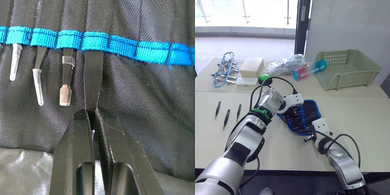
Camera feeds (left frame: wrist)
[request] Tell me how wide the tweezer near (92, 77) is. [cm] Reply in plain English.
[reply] About 1.0 cm, judging by the image.
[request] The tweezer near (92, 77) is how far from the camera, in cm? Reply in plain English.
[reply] Roughly 10.3 cm.
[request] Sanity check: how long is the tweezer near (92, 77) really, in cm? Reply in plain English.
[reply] Looks like 4.5 cm.
